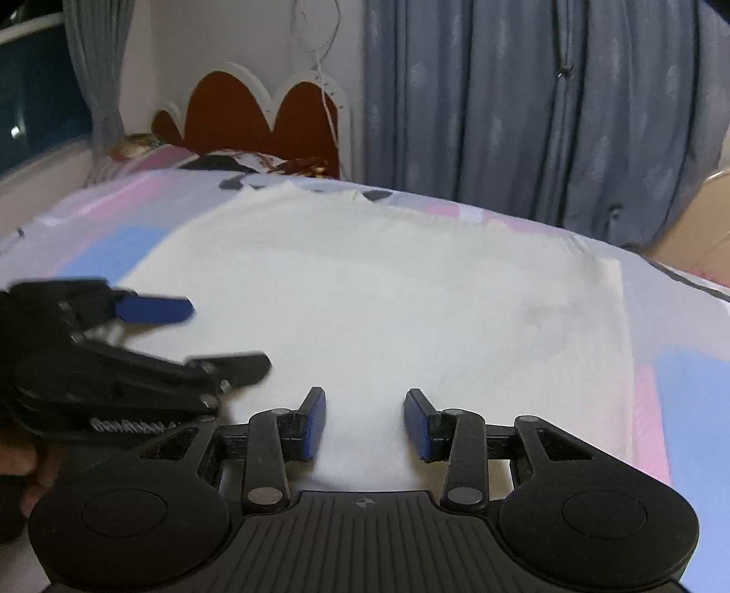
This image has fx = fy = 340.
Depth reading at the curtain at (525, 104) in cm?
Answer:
Approximately 87.2 centimetres.
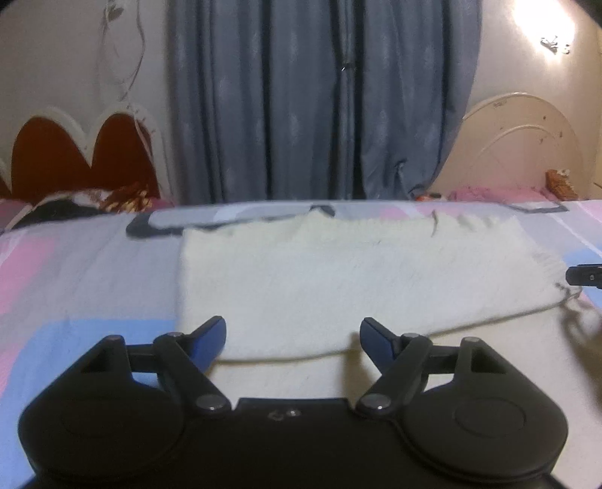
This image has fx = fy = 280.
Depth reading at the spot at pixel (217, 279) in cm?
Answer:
Approximately 22.1 centimetres.
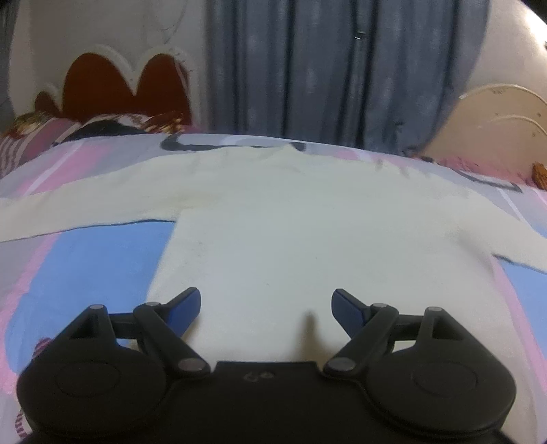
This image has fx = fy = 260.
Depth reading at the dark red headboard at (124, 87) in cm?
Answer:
Approximately 108.1 centimetres.
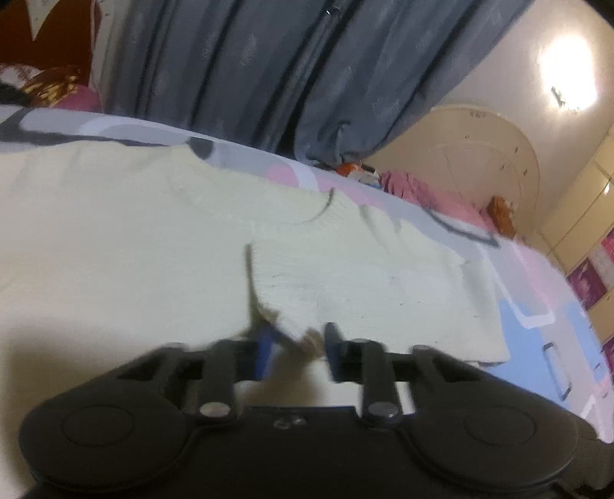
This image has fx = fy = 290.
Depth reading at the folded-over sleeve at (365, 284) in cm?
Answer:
Approximately 22.6 centimetres.
